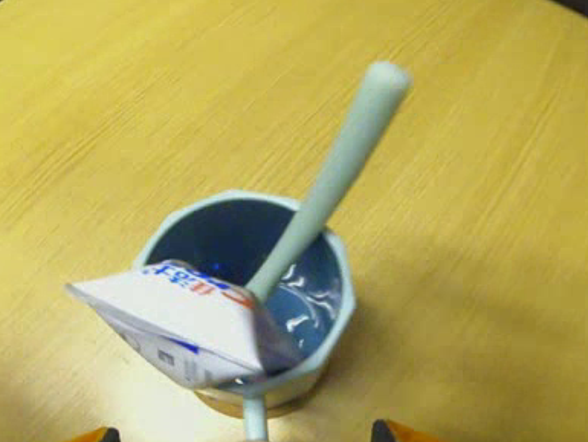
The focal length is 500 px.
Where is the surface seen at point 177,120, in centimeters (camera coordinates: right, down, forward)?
(-7.9, -7.9, 32.5)

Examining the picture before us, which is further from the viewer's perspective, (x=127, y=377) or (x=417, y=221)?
(x=417, y=221)

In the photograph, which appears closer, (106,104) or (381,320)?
(381,320)

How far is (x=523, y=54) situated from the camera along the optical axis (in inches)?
13.49

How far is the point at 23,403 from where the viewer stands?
237 mm

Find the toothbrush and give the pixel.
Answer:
(335, 170)

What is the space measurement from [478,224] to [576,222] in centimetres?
6.9

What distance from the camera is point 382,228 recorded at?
0.278m

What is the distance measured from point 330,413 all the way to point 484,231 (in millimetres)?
145

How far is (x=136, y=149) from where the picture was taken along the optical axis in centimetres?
31.6

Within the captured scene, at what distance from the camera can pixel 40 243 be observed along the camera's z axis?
285mm

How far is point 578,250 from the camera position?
0.264m

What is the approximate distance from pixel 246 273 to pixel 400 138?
0.151 m

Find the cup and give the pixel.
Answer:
[319,323]

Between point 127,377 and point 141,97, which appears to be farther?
point 141,97

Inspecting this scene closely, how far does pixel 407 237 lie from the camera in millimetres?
275

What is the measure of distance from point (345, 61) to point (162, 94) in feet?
0.448

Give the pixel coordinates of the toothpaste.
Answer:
(182, 331)

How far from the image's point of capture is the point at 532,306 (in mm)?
250

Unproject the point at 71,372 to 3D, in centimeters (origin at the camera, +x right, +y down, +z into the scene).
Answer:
(-12.6, 9.8, 24.7)
